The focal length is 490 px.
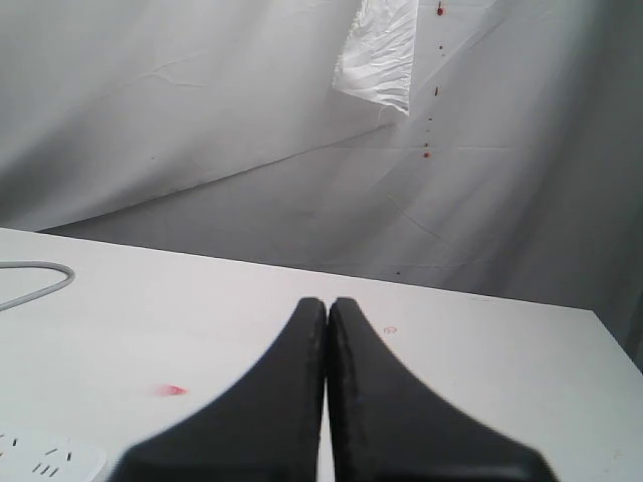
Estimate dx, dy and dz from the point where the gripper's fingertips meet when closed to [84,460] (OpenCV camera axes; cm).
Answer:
(-17.4, 14.1, 24.6)

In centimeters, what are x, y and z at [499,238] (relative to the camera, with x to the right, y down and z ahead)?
(34.8, 3.4, 96.7)

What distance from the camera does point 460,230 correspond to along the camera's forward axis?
969 millimetres

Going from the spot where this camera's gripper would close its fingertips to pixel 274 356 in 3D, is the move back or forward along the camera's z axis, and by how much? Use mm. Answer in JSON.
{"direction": "back", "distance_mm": 34}

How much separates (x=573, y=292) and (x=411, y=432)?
105.1 cm

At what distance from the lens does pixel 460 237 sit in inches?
38.31

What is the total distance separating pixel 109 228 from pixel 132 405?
0.672 metres

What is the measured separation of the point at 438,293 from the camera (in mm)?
684

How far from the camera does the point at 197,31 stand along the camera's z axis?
2.903 feet

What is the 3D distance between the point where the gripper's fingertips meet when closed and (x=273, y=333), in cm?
44.3

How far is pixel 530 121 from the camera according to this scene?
0.897 metres

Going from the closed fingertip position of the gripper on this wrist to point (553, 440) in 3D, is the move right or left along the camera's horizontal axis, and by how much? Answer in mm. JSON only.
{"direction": "right", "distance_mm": 201}

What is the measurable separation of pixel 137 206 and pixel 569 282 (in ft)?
2.858

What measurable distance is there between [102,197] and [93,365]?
0.597 metres

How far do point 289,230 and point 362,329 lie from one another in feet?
2.961

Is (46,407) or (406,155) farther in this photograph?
(406,155)

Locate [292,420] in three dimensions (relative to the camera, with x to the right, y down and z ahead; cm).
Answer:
(-0.4, 2.6, 6.5)

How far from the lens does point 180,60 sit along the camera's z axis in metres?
0.904

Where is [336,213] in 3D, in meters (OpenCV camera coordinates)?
(0.030, -0.016, 0.979)

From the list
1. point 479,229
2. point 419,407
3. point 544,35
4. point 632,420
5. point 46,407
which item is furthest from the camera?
point 479,229

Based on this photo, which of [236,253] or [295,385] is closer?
[295,385]

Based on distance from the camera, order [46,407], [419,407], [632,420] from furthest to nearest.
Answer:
[632,420] → [46,407] → [419,407]

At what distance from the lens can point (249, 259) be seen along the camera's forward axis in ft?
3.363

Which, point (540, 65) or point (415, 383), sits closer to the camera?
point (415, 383)

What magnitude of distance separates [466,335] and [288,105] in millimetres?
534

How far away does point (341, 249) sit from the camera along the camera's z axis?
100.3cm

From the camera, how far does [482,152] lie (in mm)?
920
